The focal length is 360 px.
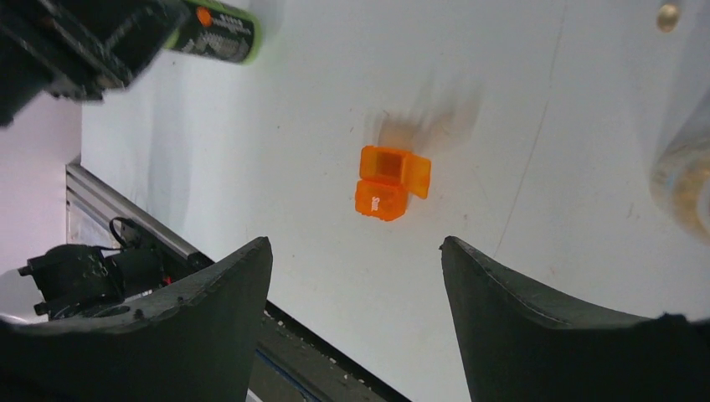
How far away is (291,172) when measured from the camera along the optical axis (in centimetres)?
37.2

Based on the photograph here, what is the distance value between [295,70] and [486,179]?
20.8 cm

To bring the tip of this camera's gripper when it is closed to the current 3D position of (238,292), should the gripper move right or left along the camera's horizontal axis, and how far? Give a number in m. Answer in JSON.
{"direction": "left", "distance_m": 0.035}

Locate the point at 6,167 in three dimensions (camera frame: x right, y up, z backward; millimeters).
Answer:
(-572, 57, -581)

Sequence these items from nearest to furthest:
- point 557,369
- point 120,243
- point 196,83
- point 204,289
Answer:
1. point 557,369
2. point 204,289
3. point 196,83
4. point 120,243

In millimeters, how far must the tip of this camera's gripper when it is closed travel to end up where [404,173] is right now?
142

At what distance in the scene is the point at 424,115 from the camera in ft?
0.950

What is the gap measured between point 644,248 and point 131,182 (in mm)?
617

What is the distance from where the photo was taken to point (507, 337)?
0.275 feet

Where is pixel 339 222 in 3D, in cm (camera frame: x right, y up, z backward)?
(-1.8, -1.9, -35.0)

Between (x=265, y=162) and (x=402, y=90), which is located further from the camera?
(x=265, y=162)

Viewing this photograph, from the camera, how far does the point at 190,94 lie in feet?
1.438

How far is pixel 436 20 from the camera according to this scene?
273 millimetres

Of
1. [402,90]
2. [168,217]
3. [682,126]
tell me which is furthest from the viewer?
[168,217]

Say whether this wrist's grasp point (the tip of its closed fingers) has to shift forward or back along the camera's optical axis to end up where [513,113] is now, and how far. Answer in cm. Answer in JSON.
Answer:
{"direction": "forward", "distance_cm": 10.6}

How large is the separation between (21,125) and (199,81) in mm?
383

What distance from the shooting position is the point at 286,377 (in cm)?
41.7

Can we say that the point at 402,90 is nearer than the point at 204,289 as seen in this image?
No

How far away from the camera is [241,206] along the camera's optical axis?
42.0cm

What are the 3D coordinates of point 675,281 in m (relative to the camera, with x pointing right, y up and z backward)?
(0.197, -0.049, -0.221)

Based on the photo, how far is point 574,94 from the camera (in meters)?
0.234

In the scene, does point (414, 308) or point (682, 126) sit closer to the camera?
point (682, 126)

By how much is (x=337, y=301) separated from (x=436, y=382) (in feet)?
0.387

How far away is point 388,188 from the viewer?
0.954ft

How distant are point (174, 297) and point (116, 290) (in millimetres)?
452

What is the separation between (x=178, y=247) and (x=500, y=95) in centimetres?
44.7

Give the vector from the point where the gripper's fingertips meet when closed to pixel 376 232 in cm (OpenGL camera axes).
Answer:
(1.7, -1.0, -18.0)
